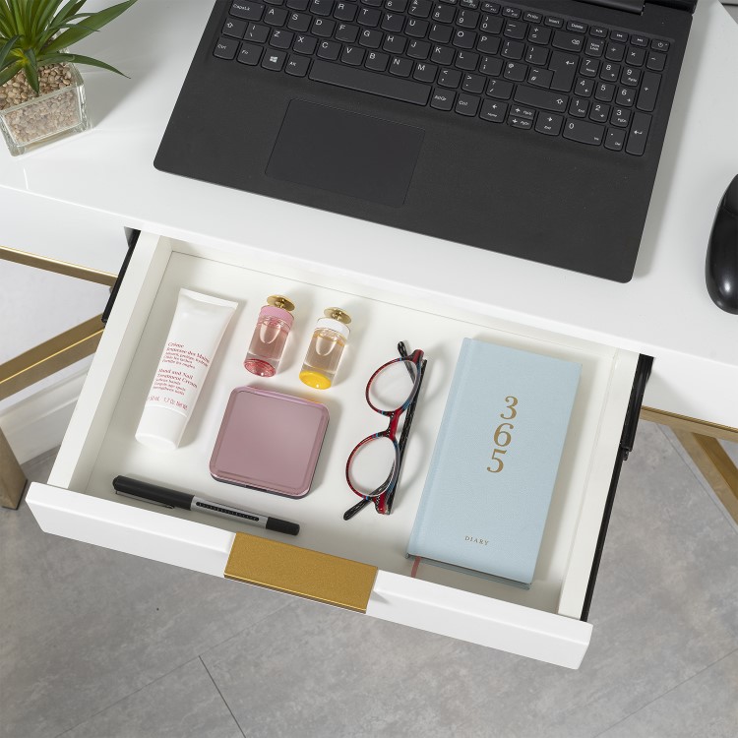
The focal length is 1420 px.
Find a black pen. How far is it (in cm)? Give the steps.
Position in the image: (198, 504)
Edges: (113, 482), (298, 529)
Size in the image = √((298 − 113)² + (529 − 482)²) = 191 px
Real size ≈ 13.7 cm
Depth = focal length × real size ÷ size in the image = 1420 × 13.7 ÷ 191 = 101.9 cm
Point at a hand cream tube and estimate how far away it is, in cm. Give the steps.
Position in the image: (183, 368)
Edges: (152, 447), (209, 295)
Size in the image = √((209 − 152)² + (447 − 295)²) = 162 px
Real size ≈ 12.0 cm
Depth = focal length × real size ÷ size in the image = 1420 × 12.0 ÷ 162 = 105.2 cm
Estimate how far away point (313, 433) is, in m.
1.049
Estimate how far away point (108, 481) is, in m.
1.038
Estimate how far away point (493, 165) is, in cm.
103.5
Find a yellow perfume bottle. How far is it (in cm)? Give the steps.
Position in the image: (326, 348)
Edges: (313, 387), (339, 308)
Size in the image = √((339 − 313)² + (387 − 308)²) = 83 px
Real size ≈ 6.2 cm
Depth = focal length × real size ÷ size in the image = 1420 × 6.2 ÷ 83 = 106.1 cm
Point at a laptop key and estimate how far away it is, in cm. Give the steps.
Position in the image: (370, 82)
Edges: (311, 68), (429, 95)
Size in the image = √((429 − 311)² + (95 − 68)²) = 121 px
Real size ≈ 9.0 cm
Depth = focal length × real size ÷ size in the image = 1420 × 9.0 ÷ 121 = 105.6 cm
